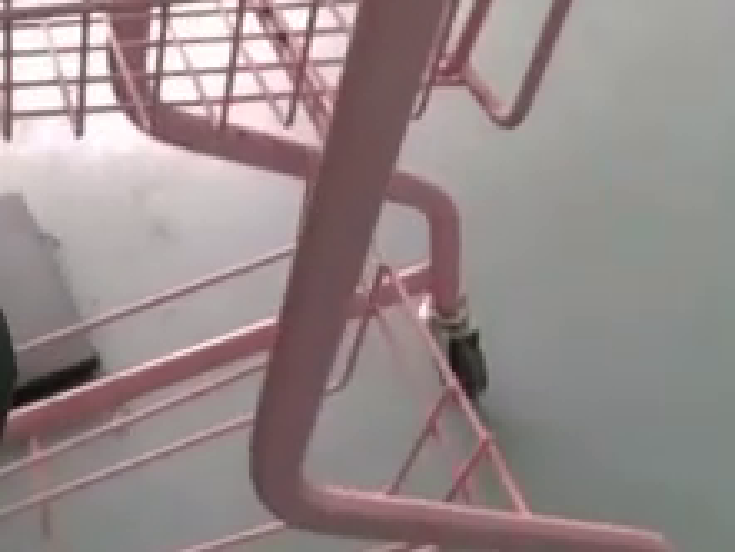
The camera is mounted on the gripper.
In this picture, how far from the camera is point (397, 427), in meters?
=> roughly 1.106 meters
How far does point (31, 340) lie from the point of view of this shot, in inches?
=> roughly 45.6 inches
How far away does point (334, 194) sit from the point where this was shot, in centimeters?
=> roughly 41.7 centimeters
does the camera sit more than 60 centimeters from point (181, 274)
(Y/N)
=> Y
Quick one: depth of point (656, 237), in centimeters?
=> roughly 131.2 centimeters
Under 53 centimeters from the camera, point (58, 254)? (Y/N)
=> N
